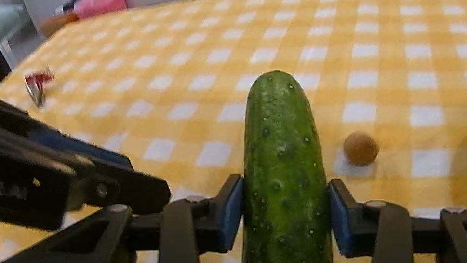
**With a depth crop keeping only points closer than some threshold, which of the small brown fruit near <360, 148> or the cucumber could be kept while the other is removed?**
the cucumber

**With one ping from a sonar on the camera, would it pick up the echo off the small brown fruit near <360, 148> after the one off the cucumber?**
yes

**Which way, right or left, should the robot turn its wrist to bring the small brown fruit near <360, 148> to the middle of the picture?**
right

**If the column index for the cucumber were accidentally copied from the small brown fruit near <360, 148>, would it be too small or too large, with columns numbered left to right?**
too large

